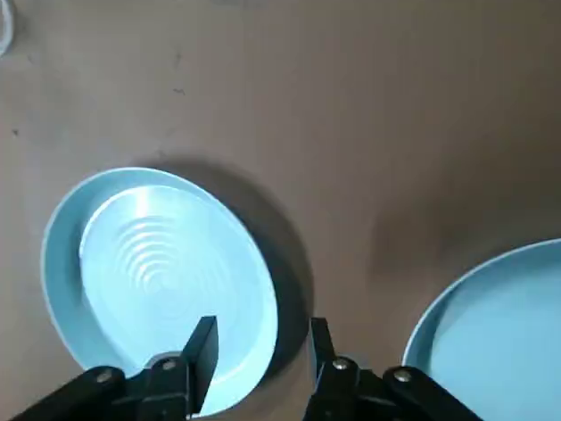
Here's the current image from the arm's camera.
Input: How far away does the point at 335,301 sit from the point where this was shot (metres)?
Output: About 0.222 metres
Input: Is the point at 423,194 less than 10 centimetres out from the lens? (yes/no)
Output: No
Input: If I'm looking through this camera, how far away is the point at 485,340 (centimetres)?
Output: About 20.1 centimetres
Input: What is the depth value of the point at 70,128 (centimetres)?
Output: About 24.9 centimetres
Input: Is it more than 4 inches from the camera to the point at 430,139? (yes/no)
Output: Yes
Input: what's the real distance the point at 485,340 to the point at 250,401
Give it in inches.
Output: About 6.6 inches
